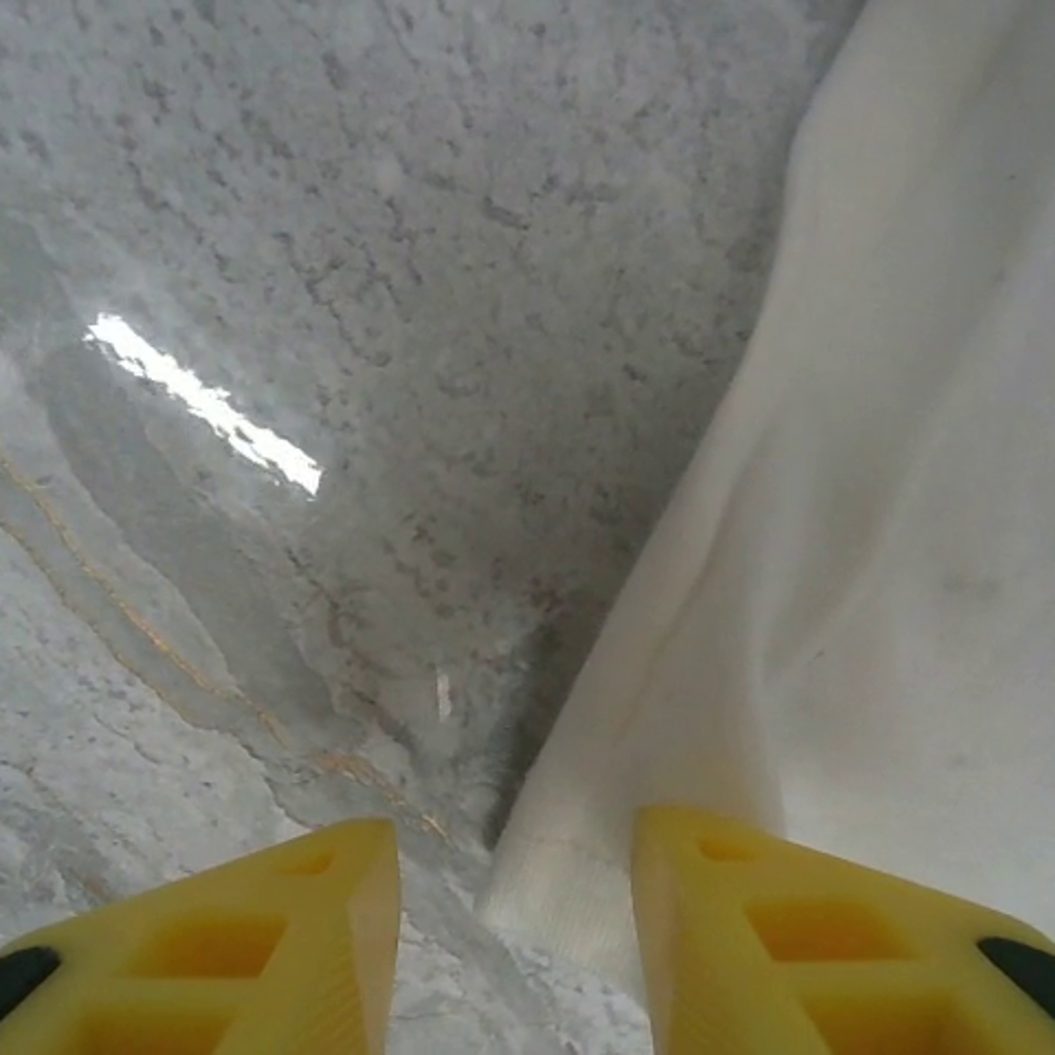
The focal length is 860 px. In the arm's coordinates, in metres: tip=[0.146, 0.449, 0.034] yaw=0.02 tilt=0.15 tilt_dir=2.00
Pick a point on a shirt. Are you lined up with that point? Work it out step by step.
Shirt: pixel (944, 506)
Where the gripper would land: (522, 767)
Error right in the picture ≈ 0.048 m
Error up in the picture ≈ 0.035 m
Picture right, in the arm's axes = (cos(yaw), sin(yaw)) = (cos(0.02), sin(0.02)) = (1.000, 0.020)
Picture up, in the arm's axes = (-sin(yaw), cos(yaw)) = (-0.020, 1.000)
Move = error right × picture right + error up × picture up = 0.048 × (1.000, 0.020) + 0.035 × (-0.020, 1.000) = (0.047, 0.036) m
New position = tip + move = (0.146, 0.449) + (0.047, 0.036) = (0.193, 0.485) m
Distance to move = √(0.047² + 0.036²) = 0.059 m
Lined up (within 0.02 m)? 0.059 ≥ 0.02, so no
